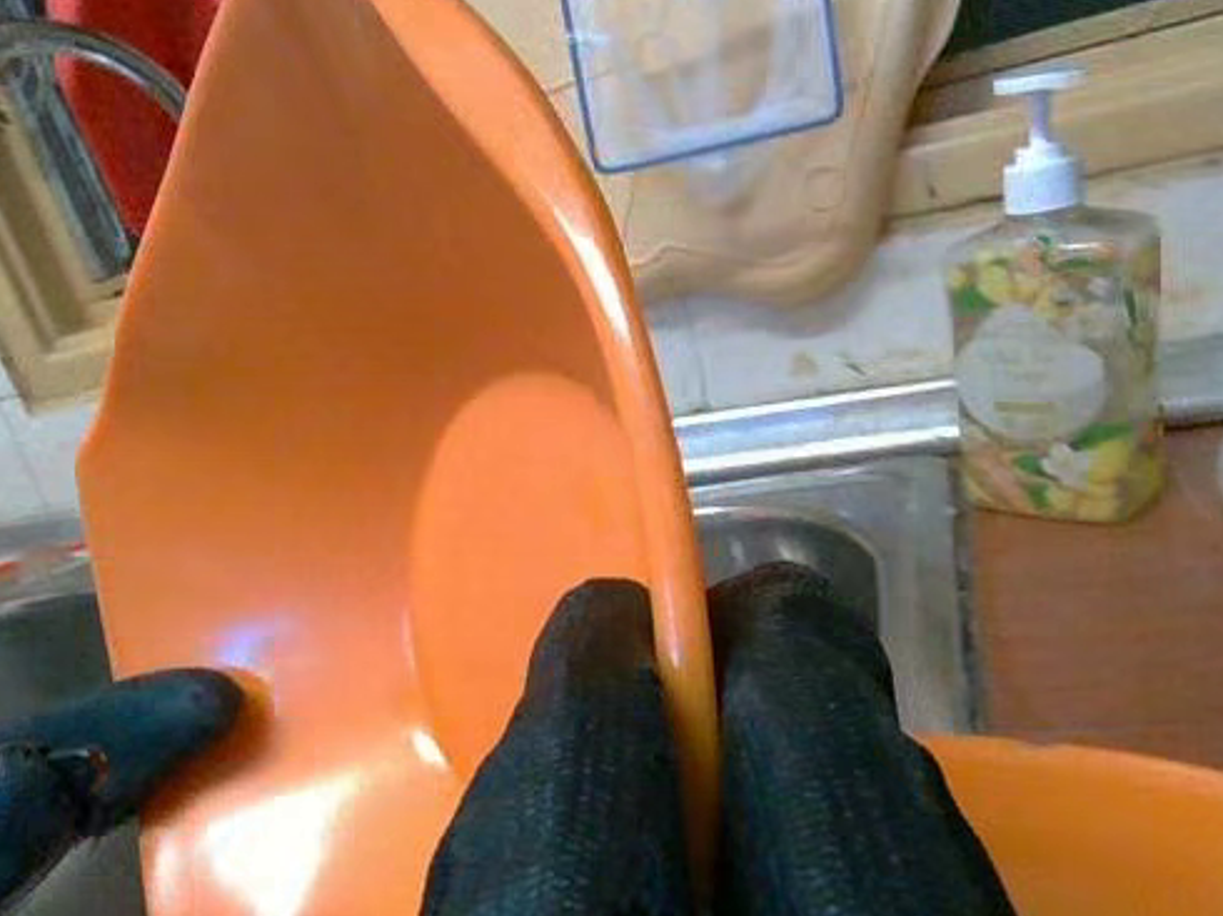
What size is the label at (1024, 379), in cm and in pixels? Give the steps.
Physical span ≈ 5.7 cm
Endpoints: (969, 343), (1088, 421)
Apparent span = √((1088 − 969)² + (421 − 343)²) = 142 px
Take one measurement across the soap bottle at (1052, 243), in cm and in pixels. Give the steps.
Physical span ≈ 17.8 cm
Endpoints: (1048, 71), (1059, 517)
Apparent span = √((1059 − 1048)² + (517 − 71)²) = 446 px
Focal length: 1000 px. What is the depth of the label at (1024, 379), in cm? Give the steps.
Distance = focal length × physical span ÷ apparent span = 1000 × 5.7 ÷ 142 = 40.1 cm
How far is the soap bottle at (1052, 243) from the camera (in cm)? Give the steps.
Distance = focal length × physical span ÷ apparent span = 1000 × 17.8 ÷ 446 = 39.9 cm
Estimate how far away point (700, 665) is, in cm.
7.5
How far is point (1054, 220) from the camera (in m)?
0.392
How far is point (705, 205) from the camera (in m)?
0.534
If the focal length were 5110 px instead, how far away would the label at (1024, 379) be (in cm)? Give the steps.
Distance = focal length × physical span ÷ apparent span = 5110 × 5.7 ÷ 142 = 205.1 cm
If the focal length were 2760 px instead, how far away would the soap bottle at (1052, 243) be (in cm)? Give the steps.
Distance = focal length × physical span ÷ apparent span = 2760 × 17.8 ÷ 446 = 110.2 cm
